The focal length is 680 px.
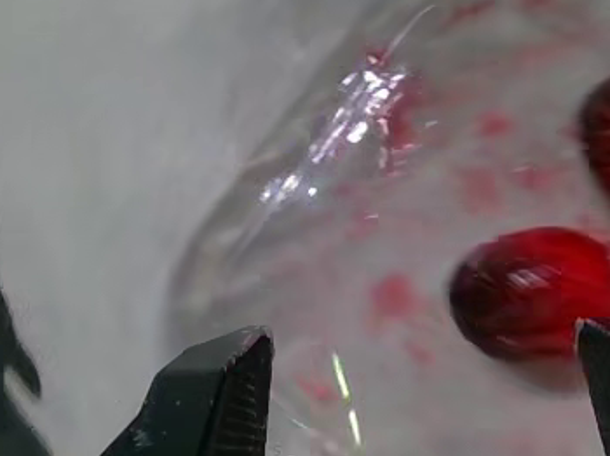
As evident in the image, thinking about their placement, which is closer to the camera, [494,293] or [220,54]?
[494,293]

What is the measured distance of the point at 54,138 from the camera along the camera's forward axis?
183 mm

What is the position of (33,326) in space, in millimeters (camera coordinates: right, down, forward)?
(-68, 25, 176)

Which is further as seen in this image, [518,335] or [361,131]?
[361,131]

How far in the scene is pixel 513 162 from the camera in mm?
142

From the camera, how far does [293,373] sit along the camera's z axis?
15.1 cm

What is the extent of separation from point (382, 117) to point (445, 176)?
0.066 feet

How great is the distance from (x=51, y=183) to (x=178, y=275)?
0.044m

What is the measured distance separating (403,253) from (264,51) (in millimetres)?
59

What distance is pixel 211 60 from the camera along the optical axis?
0.171 meters

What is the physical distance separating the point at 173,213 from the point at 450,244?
6.7 centimetres

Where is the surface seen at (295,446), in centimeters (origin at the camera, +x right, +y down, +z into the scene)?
(-0.2, 4.8, 14.7)

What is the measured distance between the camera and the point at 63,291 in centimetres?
17.5

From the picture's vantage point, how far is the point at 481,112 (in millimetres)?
146

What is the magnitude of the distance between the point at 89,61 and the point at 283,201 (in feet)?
0.215

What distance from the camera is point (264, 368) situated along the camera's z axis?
100 mm

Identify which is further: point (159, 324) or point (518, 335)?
point (159, 324)

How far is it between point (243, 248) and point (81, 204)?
4.6 centimetres

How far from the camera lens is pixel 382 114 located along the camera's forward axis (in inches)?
6.08

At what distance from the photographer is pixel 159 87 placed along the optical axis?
17.5cm

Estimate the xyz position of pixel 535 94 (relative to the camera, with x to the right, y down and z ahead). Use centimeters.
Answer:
(4.8, -2.8, 14.2)
